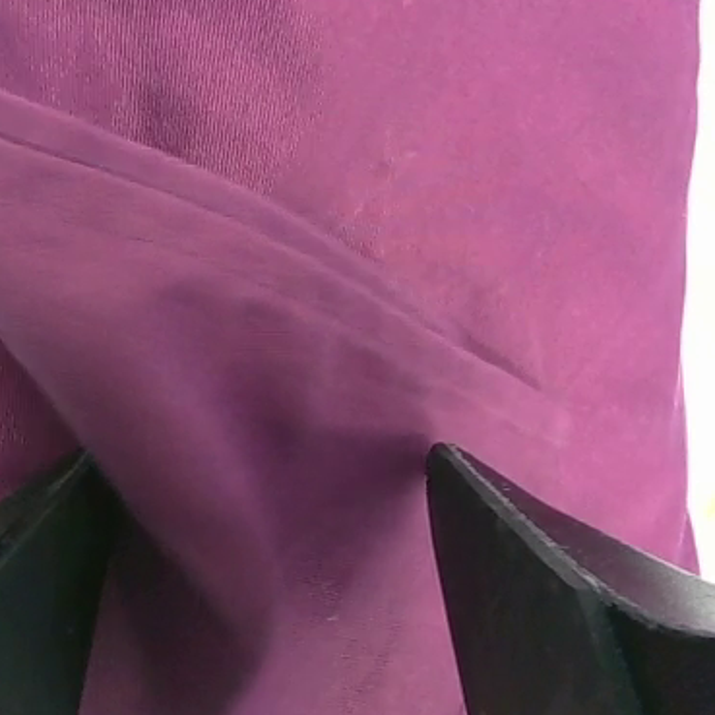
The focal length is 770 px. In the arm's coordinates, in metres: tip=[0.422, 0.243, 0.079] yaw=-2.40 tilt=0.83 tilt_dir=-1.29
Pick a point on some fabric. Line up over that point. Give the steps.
Fabric: at (258, 194)
Where the gripper would land: (255, 454)
Offset right in the image ≈ 0.002 m
Offset up in the image ≈ 0.052 m
Image right, in the arm's axes = (cos(yaw), sin(yaw)) = (cos(-2.40), sin(-2.40)) = (-0.737, -0.675)
Image up, in the arm's axes = (-sin(yaw), cos(yaw)) = (0.675, -0.737)
Move = offset right × image right + offset up × image up = 0.002 × (-0.737, -0.675) + 0.052 × (0.675, -0.737) = (0.034, -0.040) m
Goal = tip + move = (0.422, 0.243) + (0.034, -0.040) = (0.456, 0.203) m
Distance to move = √(0.034² + (-0.040)²) = 0.052 m
Lined up before moving (within 0.02 m)? 0.052 ≥ 0.02, so no
